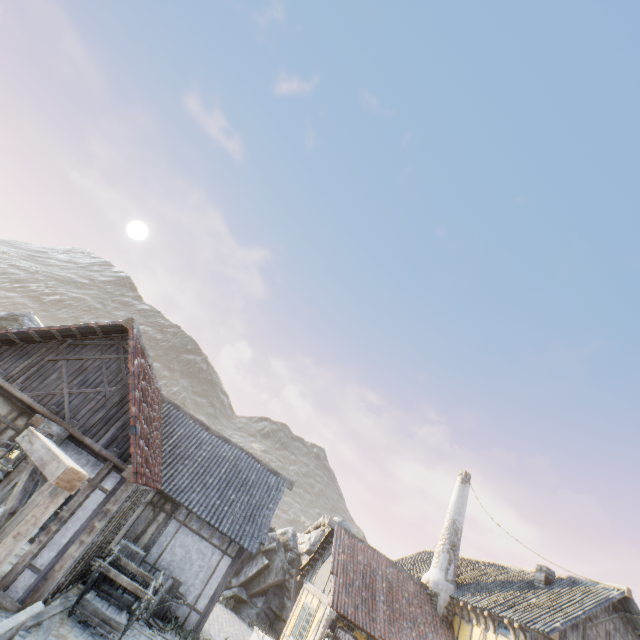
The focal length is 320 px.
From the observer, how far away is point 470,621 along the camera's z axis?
1437 centimetres

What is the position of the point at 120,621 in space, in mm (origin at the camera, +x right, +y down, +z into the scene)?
(-4944, 7471, 7930)

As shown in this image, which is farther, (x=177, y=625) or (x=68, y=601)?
(x=177, y=625)

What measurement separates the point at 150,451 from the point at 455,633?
52.8 feet

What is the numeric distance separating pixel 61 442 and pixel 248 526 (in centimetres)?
769

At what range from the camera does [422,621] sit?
14.3 meters

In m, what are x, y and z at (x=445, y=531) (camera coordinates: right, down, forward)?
(6.88, 11.59, 17.53)

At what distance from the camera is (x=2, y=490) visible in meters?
7.19

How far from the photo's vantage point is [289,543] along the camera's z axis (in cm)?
2189

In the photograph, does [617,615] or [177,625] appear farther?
[617,615]

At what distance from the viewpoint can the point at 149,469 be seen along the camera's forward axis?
9406mm

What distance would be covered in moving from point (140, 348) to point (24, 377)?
279cm

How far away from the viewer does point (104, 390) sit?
28.7ft

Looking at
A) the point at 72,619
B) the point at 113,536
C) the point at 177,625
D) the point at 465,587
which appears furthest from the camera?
the point at 465,587

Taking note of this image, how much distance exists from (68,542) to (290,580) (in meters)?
16.9

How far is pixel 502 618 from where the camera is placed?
1289cm

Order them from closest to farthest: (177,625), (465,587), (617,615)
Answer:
(177,625) → (617,615) → (465,587)

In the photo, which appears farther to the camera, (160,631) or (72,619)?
(160,631)

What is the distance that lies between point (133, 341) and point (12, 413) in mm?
3243

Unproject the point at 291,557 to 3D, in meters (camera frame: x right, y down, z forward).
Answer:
(-1.87, 15.61, 21.03)

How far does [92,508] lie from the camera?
25.4ft

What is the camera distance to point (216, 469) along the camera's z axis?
14.0m

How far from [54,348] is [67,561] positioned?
5218 millimetres
